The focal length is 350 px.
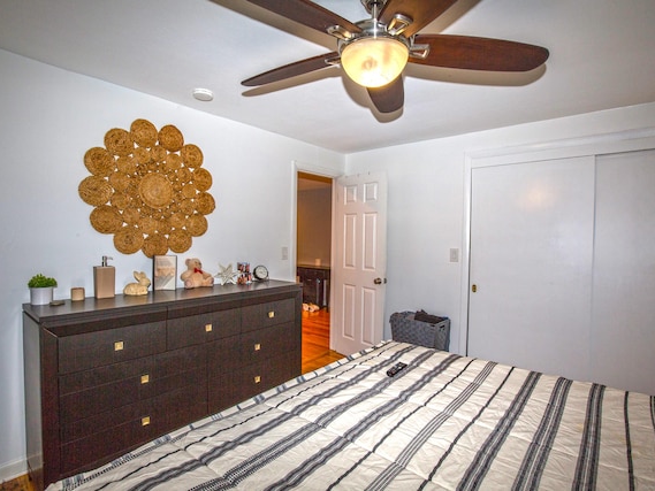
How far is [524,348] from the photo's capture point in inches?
117

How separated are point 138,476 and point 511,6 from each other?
2083 mm

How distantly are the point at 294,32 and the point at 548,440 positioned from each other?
1.91 m

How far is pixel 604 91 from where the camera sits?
2.25 metres

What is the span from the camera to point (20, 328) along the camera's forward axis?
6.23 ft

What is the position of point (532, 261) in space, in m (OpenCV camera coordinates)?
(1.71, 0.14, 2.93)

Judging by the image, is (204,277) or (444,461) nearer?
(444,461)

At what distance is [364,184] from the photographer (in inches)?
146

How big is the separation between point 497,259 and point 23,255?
340 cm

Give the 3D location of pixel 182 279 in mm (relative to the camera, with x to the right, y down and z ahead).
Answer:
(-1071, 255, 2559)

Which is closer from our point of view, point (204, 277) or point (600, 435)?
point (600, 435)

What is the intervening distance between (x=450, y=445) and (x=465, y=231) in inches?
94.3

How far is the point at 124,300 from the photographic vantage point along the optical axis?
2.05 meters

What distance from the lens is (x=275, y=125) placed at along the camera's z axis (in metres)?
3.04

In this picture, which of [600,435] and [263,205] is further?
[263,205]

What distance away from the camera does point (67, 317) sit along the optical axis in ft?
5.50

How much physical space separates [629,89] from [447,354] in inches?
80.3

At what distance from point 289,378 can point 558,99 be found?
2816 millimetres

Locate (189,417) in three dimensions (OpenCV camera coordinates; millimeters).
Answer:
(-864, 1080, 2168)

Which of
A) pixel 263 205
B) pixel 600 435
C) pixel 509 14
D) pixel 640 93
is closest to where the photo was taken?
pixel 600 435

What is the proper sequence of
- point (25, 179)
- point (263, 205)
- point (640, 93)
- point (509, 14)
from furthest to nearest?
point (263, 205)
point (640, 93)
point (25, 179)
point (509, 14)

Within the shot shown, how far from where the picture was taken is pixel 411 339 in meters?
3.24

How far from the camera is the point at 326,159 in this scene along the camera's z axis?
3.84m
